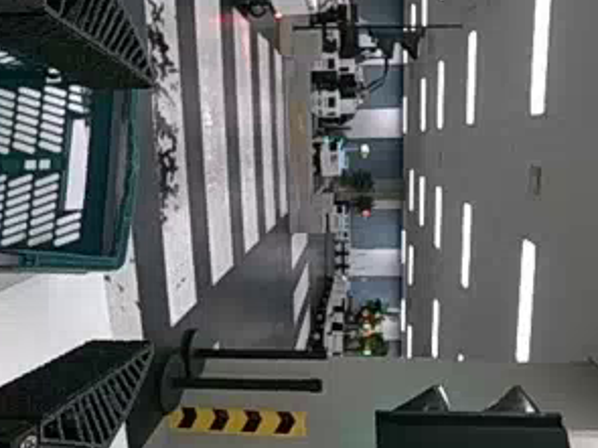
Input: Is it more than 10 m from the camera to point (467, 353)? Return a boolean.
Output: false
Input: Need depth of point (157, 9) from the camera.
Output: about 2.41 m
Input: Are the camera and point (503, 61) separated by more than 2 m? Return a boolean.
Output: true
Input: How far away does point (341, 252) sit from the point where this was shot?
Output: about 13.11 m
Input: Please identify which of point (195, 102) and point (163, 311) is nearest the camera.
Output: point (163, 311)
Input: distance from camera to point (347, 39)?
Output: about 9.27 m
Input: How far is point (467, 353) away from point (347, 39)?
Output: about 6.70 m
Input: Straight-line distance, point (341, 252) to point (163, 311)?
Output: about 10.78 m
